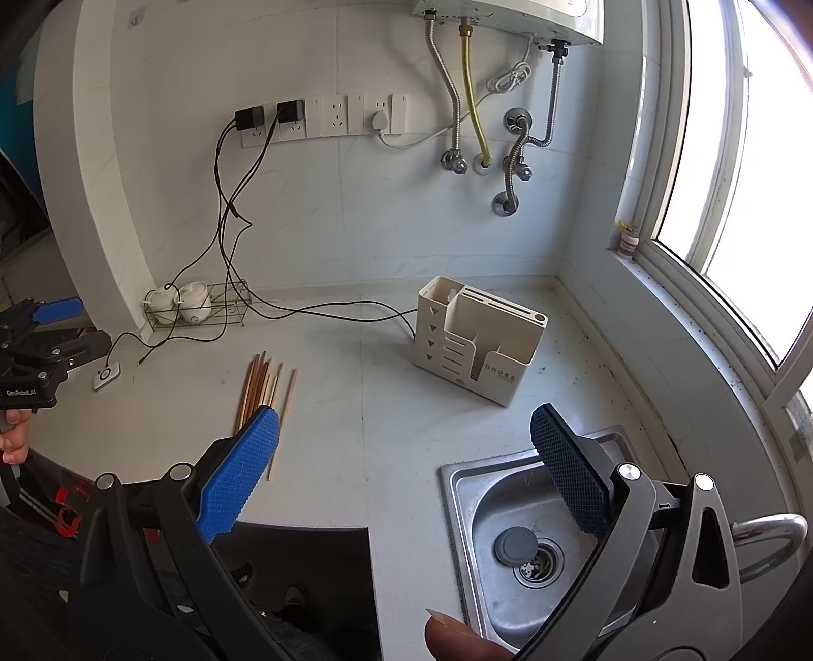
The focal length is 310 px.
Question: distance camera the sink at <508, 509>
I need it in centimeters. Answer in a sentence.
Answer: The range from the camera to the sink at <508, 509> is 49.9 centimeters.

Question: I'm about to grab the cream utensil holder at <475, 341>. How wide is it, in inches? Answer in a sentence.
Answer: The cream utensil holder at <475, 341> is roughly 8.3 inches across.

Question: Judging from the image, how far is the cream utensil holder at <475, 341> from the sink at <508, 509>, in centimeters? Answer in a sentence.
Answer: The cream utensil holder at <475, 341> and the sink at <508, 509> sit about 33.8 centimeters from each other.

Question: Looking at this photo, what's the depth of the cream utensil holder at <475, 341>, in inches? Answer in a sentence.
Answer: Looking through the camera, the cream utensil holder at <475, 341> is about 21.3 inches away.

